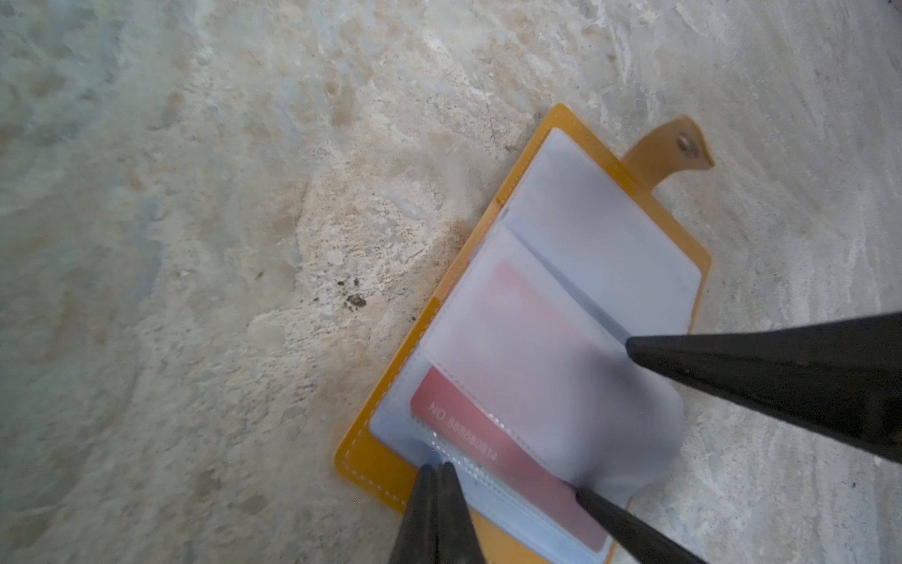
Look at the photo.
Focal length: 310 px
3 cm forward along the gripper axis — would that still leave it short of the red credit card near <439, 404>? No
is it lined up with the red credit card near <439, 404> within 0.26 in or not No
